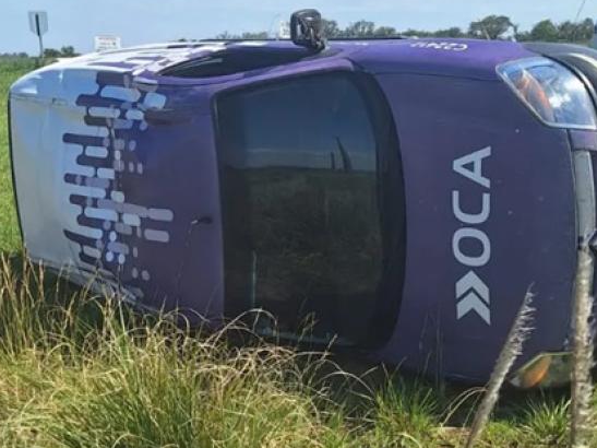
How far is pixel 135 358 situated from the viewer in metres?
2.86

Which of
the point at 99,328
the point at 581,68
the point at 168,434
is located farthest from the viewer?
the point at 99,328

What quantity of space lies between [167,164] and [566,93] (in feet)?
5.37

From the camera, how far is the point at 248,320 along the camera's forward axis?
3614mm

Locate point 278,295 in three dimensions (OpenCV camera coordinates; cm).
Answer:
(-8, 29, 353)

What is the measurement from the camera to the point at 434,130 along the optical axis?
10.2ft

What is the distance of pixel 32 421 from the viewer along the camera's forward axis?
8.93 feet

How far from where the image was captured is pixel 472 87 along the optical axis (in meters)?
3.05

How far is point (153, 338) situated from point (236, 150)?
913 millimetres

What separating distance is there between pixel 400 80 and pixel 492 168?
19.6 inches

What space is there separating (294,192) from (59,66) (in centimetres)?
171

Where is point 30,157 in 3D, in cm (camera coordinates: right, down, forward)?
(-134, -33, 438)

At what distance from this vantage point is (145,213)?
377cm

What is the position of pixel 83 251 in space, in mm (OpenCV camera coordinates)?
(-1012, 131, 4138)

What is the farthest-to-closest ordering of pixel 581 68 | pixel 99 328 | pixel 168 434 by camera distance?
pixel 99 328, pixel 581 68, pixel 168 434

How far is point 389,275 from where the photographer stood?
3283 mm

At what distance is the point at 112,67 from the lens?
161 inches

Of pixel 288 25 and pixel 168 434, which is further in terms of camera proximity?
pixel 288 25

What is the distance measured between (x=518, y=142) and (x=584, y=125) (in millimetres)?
232

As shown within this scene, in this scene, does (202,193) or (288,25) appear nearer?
(202,193)

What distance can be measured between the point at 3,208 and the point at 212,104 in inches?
146

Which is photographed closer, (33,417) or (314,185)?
(33,417)

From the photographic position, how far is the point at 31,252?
4.54 m
